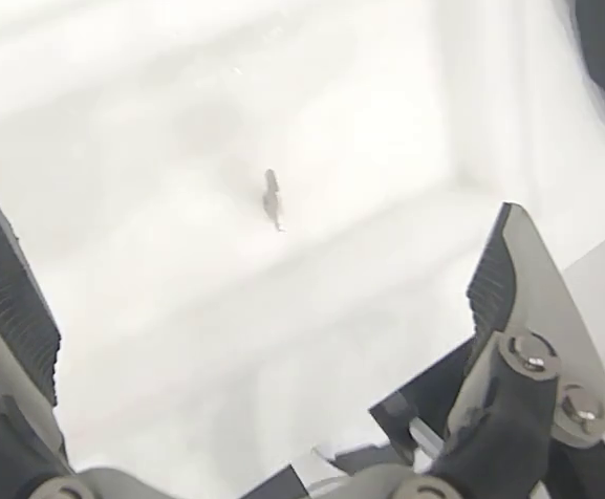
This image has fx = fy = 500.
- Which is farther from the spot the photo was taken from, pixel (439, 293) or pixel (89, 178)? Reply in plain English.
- The more distant is pixel (439, 293).
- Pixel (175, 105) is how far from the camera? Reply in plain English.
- 7.6 inches, roughly.
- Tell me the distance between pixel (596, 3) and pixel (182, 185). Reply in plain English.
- approx 9.2 inches
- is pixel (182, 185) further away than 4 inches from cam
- yes
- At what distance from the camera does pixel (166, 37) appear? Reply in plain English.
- It's about 6.1 inches away.
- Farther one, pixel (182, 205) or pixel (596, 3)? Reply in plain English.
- Pixel (596, 3), by depth.
